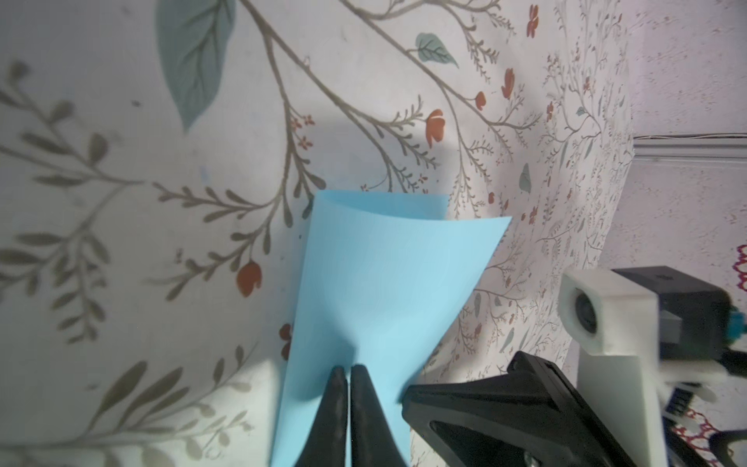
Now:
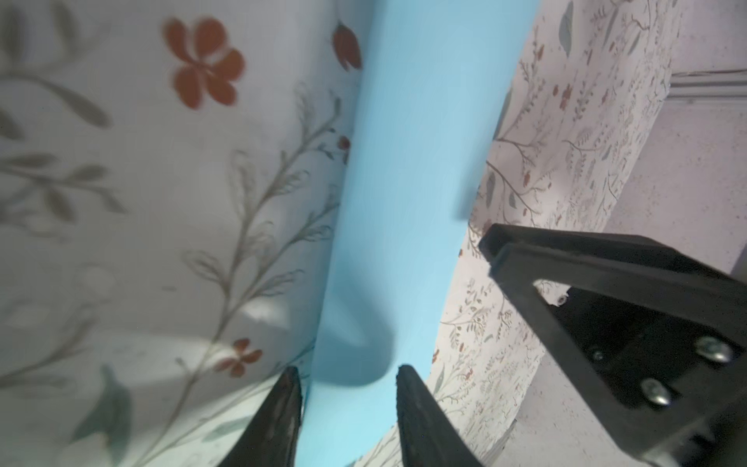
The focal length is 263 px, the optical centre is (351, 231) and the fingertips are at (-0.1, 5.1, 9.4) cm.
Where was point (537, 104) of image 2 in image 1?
[508, 233]
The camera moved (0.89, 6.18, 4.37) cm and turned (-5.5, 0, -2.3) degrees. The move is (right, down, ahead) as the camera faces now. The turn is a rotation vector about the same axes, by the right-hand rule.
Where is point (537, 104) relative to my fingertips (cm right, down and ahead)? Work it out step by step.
Same point in image 1: (508, 233)
Lens distortion: small
Without the rotation = (508, 233) rotated by (5.5, 0, 2.3) degrees = (509, 214)
Parallax in y = 214 - 104 = 110 px
Pixels from centre = 214 - 231 = -17 px
Depth = (focal length * move down - pixels from centre * move ahead) / parallax = (263 * 6.18 - (-17) * 4.37) / 110 = (1625.34 - (-74.29)) / 110 = 1699.63 / 110 = 15.5 cm
Right of the camera ~ 11.1 cm
Down from the camera ~ -7.1 cm
Offset = (right, down, depth) - fingertips = (11.1, -7.1, 15.5) - (-0.1, 5.1, 9.4) = (11.2, -12.2, 6.1) cm
Between the fingers? no
